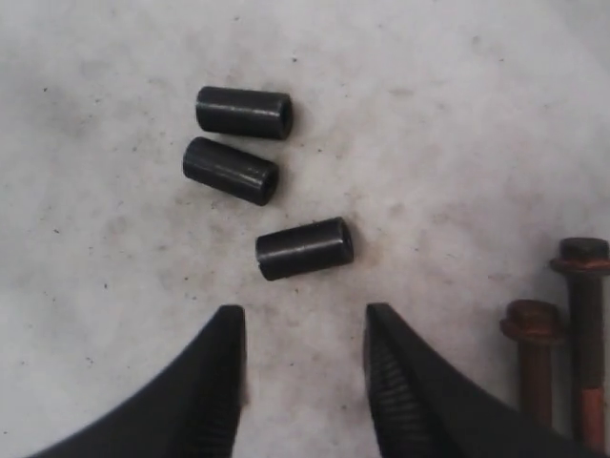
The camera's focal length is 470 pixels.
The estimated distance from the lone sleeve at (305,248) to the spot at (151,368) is 9 centimeters.
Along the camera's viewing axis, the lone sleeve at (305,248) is 17 centimeters out.
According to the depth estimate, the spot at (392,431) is 9 centimeters from the camera.
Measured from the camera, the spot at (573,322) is 15 centimeters away.
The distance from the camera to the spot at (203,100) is 18 centimeters.
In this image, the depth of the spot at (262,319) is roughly 19 centimeters.
